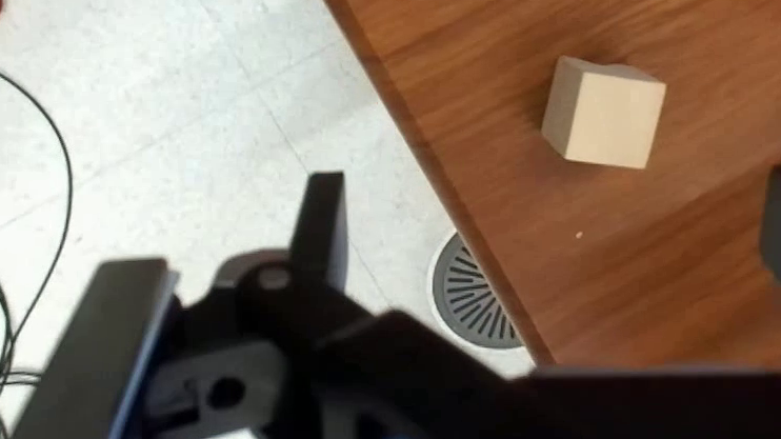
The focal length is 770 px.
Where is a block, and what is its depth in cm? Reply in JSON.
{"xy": [603, 108], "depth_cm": 25.2}
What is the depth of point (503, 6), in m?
0.28
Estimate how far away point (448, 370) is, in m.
0.09
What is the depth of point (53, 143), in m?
0.98
